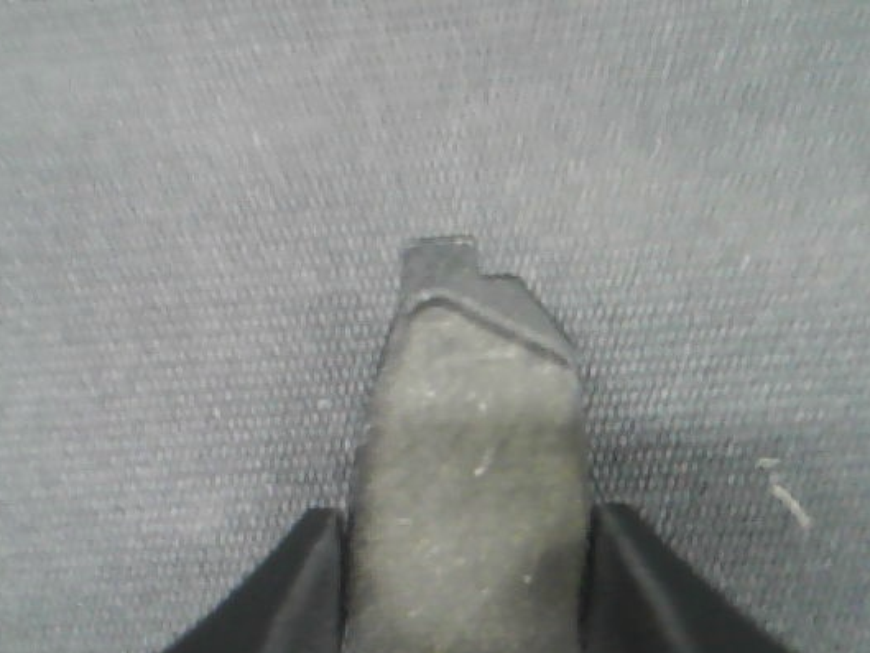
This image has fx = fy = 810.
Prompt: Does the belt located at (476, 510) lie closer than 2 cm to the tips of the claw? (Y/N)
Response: Y.

